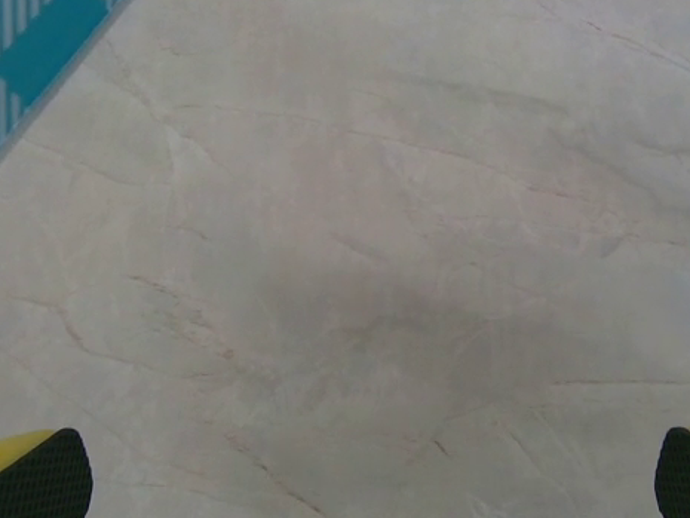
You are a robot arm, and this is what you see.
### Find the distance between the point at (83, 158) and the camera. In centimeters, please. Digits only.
26.1

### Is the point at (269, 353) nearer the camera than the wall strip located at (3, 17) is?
yes

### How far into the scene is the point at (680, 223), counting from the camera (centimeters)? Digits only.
19.6

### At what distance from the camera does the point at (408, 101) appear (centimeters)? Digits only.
24.3

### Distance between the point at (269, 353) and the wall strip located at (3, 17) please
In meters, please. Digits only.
0.258

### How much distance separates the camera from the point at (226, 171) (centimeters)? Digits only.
24.3

